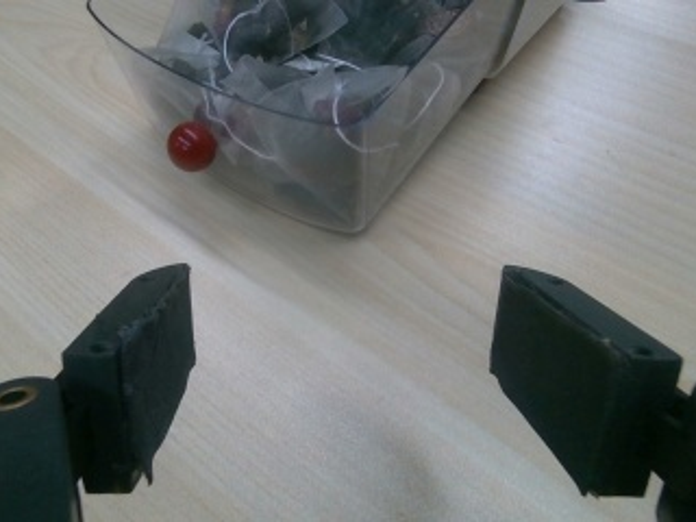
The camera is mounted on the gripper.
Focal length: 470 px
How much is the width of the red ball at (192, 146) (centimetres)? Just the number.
1.6

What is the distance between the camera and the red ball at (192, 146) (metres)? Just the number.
0.162

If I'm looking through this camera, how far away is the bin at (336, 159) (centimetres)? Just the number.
14.3

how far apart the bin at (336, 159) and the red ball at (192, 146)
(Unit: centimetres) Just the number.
5.2

